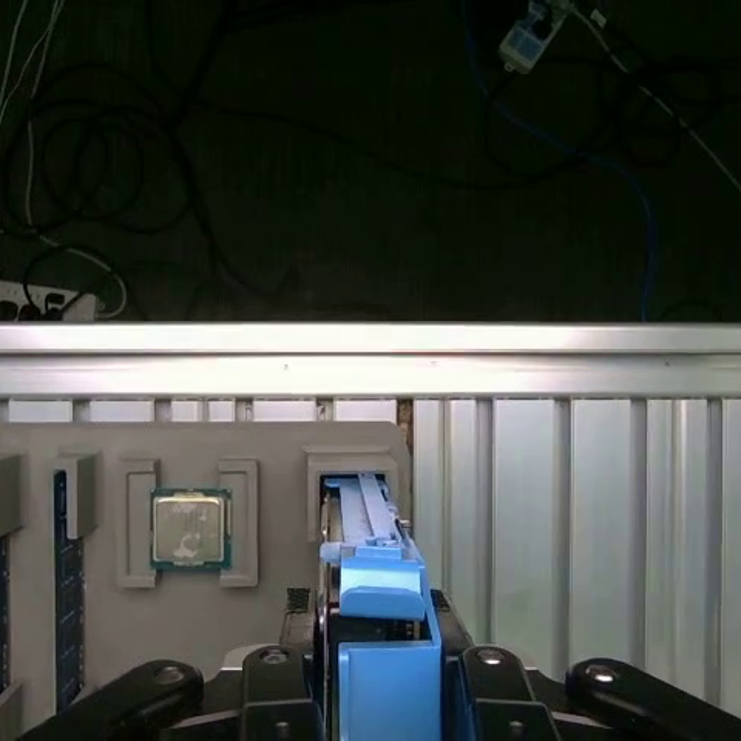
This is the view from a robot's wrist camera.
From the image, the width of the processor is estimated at 3.6 centimeters.
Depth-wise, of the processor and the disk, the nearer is the disk.
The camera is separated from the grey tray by 29.6 centimeters.
